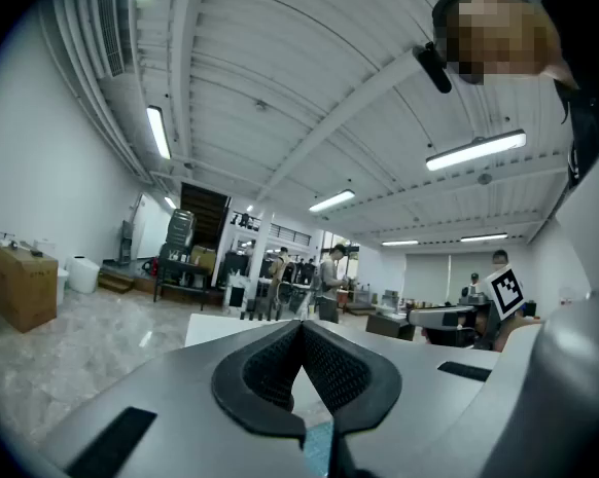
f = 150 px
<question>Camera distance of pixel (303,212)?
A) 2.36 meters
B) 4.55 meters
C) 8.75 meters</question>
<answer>B) 4.55 meters</answer>
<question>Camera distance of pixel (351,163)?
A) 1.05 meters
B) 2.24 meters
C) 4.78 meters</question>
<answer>B) 2.24 meters</answer>
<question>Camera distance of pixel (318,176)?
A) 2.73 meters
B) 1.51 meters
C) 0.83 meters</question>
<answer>A) 2.73 meters</answer>
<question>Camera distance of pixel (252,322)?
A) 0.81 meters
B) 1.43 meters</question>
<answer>B) 1.43 meters</answer>
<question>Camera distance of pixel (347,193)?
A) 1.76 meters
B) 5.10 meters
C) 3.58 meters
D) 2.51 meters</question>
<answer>D) 2.51 meters</answer>
